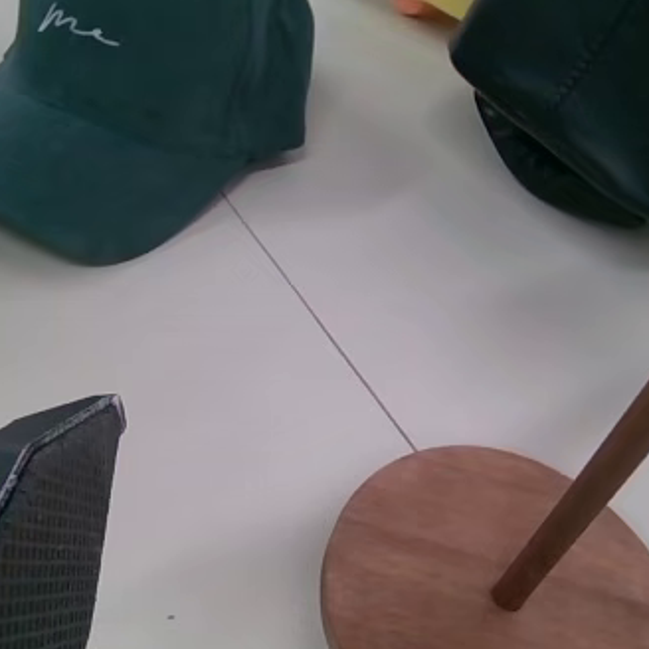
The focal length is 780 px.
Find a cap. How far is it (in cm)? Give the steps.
Pixel: (153, 74)
Endpoints: (21, 16), (252, 161)
Size in pixels = √((252 − 21)² + (161 − 16)²) = 273 px
True size ≈ 14.4 cm
Depth = focal length × true size ÷ size in pixels = 780 × 14.4 ÷ 273 = 41.1 cm
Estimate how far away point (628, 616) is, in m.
0.30
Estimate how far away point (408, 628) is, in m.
0.28
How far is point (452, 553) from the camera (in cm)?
30.5
